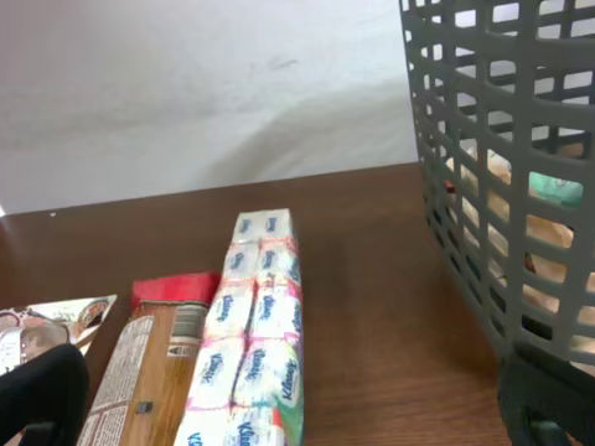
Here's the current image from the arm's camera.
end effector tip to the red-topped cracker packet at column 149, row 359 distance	24.2 cm.
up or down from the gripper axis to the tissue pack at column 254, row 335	Down.
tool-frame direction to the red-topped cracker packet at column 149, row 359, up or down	Down.
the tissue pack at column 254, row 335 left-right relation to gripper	Left.
